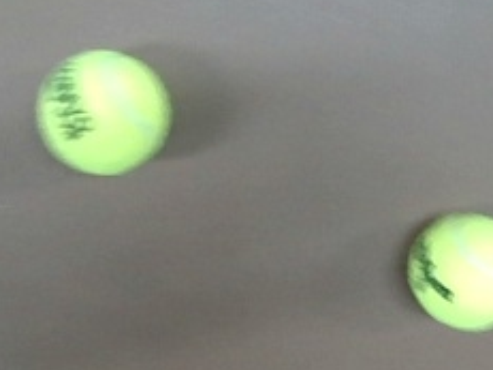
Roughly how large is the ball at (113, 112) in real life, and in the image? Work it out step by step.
True size ≈ 7.2 cm
Endpoints: (37, 112), (171, 112)
Apparent size = 171 − 37 = 134 px
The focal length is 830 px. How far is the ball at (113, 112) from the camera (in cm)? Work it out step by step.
Depth = focal length × true size ÷ apparent size = 830 × 7.2 ÷ 134 = 44.6 cm
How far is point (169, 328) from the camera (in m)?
0.539
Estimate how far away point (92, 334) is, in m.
0.540
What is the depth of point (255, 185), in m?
0.509
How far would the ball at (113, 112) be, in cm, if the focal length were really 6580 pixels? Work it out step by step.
Depth = focal length × true size ÷ apparent size = 6580 × 7.2 ÷ 134 = 353.6 cm
